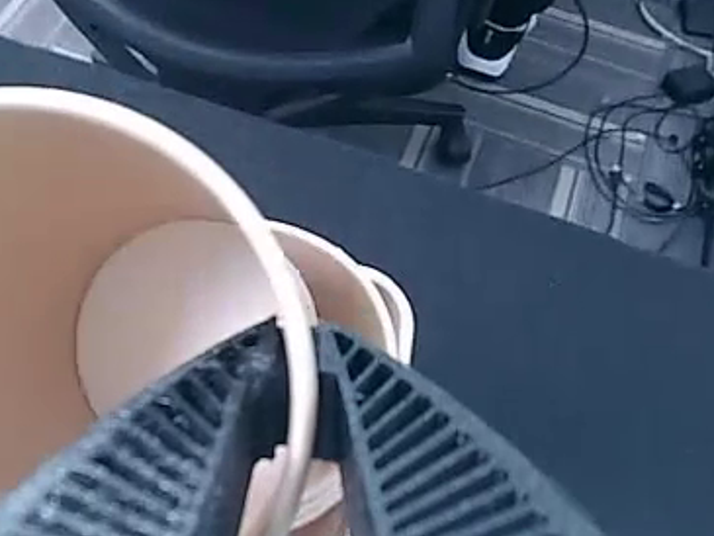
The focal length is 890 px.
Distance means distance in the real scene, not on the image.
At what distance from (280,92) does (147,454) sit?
2.642 feet

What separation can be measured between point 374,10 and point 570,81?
2.410ft

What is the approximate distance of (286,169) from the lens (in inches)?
17.13

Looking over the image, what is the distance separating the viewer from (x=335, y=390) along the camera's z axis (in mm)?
120

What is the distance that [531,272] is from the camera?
1.369 feet

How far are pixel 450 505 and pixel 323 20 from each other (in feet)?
2.577

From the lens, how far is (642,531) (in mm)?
363

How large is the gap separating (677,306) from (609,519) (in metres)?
0.107

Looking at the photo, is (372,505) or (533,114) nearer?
(372,505)

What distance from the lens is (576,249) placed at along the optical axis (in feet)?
1.395

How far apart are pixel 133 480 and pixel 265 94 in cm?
81.4

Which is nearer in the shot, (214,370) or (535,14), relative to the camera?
(214,370)

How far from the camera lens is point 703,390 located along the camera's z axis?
1.296 ft

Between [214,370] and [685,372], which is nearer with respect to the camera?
[214,370]

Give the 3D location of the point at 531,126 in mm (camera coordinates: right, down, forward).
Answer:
(281, -228, 1418)

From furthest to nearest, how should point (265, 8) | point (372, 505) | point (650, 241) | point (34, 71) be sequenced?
point (650, 241) > point (265, 8) > point (34, 71) > point (372, 505)

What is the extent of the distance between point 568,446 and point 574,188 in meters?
1.034

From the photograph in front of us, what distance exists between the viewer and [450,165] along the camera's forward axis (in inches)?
53.55

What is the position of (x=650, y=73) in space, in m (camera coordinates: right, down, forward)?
(0.501, -0.332, 1.501)

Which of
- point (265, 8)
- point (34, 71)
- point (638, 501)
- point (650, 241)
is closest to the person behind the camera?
point (638, 501)

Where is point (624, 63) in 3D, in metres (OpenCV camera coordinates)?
(0.462, -0.352, 1.511)

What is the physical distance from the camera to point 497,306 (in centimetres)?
40.7

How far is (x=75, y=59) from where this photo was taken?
1.512ft
